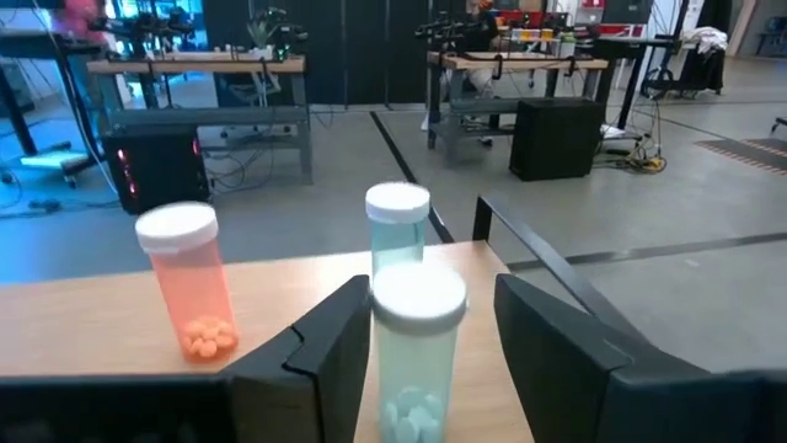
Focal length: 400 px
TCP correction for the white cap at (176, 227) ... Left: 8.9 cm / up: 0.5 cm.
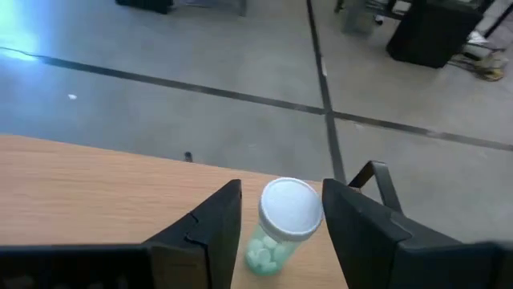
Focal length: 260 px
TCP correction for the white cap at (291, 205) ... Right: 0.1 cm / down: 0.3 cm.
